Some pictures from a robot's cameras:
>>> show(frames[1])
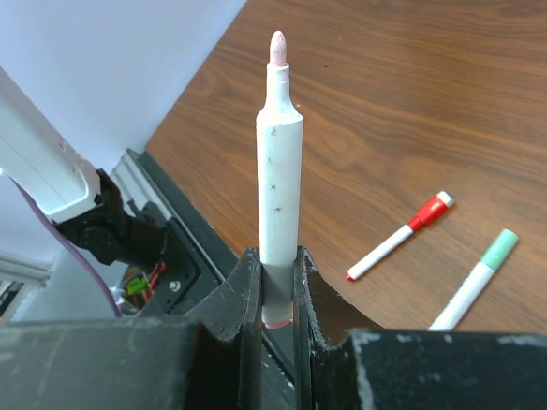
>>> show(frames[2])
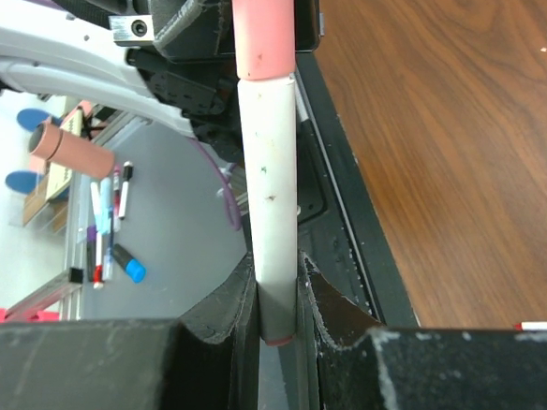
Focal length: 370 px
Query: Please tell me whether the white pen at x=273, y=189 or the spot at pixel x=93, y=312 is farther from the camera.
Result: The spot at pixel x=93, y=312.
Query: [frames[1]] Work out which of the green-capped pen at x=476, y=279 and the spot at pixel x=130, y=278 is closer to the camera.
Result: The green-capped pen at x=476, y=279.
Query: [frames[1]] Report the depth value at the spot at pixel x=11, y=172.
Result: About 35.4 cm.
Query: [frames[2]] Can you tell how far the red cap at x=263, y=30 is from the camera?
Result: About 7.3 cm.
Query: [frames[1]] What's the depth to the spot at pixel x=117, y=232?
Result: About 43.9 cm.
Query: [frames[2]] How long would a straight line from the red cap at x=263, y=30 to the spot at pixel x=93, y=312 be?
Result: About 65.9 cm.
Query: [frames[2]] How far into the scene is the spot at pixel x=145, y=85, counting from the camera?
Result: About 29.1 cm.
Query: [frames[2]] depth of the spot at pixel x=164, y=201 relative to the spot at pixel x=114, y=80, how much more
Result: About 27.5 cm.
